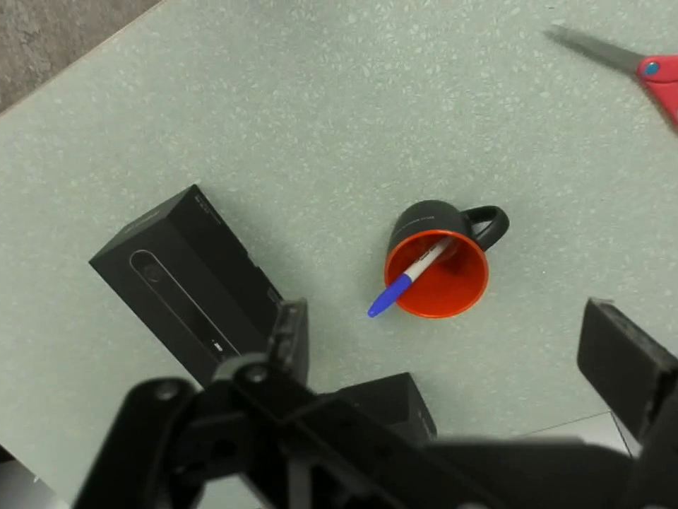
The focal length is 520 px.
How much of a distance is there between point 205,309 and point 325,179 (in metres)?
0.173

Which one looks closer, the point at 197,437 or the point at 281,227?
the point at 197,437

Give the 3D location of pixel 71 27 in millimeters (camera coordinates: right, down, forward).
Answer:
(-630, -536, 1229)

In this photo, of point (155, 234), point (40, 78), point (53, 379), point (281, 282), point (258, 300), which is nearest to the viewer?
point (155, 234)

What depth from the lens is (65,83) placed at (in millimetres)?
489

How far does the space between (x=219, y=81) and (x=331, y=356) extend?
0.332 metres

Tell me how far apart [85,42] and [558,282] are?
1218 mm

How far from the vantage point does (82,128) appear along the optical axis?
1.674 ft

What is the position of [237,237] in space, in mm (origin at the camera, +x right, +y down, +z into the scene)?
(-108, -18, 553)

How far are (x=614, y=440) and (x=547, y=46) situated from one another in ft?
1.499

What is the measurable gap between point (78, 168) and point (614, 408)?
1.757ft

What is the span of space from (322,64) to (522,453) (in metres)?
0.417

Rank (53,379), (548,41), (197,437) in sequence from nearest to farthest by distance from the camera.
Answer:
(197,437) < (548,41) < (53,379)

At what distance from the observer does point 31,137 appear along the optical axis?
521 millimetres

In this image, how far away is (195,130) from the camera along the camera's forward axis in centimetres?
49.8

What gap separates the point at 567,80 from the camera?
17.29 inches

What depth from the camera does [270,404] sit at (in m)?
0.105

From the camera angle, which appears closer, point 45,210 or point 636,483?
point 636,483

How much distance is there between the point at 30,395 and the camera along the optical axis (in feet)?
2.352

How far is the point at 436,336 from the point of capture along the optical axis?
1.936ft

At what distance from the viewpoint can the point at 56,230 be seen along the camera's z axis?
0.575 m

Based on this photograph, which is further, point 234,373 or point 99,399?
point 99,399

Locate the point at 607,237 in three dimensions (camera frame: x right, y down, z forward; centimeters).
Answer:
(26.3, -1.7, 50.7)
